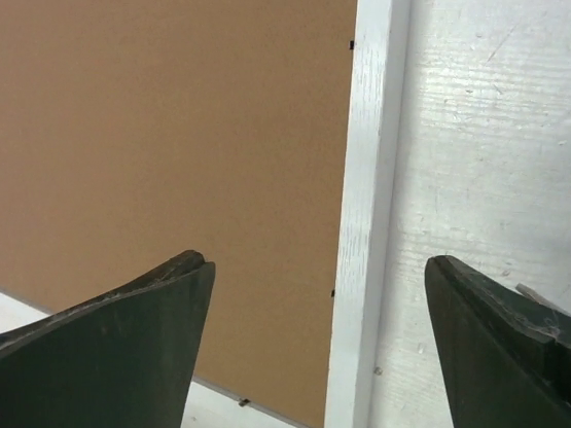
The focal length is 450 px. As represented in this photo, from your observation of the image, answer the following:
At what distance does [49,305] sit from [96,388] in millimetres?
398

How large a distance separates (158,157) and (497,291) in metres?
0.253

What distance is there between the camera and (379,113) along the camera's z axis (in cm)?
21.4

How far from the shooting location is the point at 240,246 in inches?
11.03

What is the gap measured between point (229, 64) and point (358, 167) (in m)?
0.101

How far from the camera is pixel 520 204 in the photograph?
0.204 metres

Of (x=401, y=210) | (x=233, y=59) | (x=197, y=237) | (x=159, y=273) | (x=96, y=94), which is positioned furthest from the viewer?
(x=96, y=94)

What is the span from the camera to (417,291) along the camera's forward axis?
24.0cm

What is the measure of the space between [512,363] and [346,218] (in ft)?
0.517

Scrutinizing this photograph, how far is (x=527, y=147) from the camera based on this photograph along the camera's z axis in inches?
7.79

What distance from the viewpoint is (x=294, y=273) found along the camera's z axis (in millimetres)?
261

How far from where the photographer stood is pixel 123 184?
1.089ft

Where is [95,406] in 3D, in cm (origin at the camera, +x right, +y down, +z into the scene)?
(-3.2, 3.3, 7.9)

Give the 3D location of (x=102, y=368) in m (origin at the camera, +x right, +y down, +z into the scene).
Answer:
(-0.032, 0.027, 0.082)

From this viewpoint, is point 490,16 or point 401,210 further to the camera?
point 401,210

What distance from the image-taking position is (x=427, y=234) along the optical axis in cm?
23.2

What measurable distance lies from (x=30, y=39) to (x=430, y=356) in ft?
1.253

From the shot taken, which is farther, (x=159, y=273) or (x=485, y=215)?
(x=485, y=215)

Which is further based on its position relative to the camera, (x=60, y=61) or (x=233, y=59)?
(x=60, y=61)

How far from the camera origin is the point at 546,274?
202 mm

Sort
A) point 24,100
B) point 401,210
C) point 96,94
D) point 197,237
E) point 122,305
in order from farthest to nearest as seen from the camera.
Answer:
point 24,100 > point 96,94 > point 197,237 > point 401,210 > point 122,305

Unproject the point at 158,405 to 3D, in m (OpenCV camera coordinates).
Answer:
(-0.029, 0.045, 0.107)

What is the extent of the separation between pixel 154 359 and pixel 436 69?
18.5cm
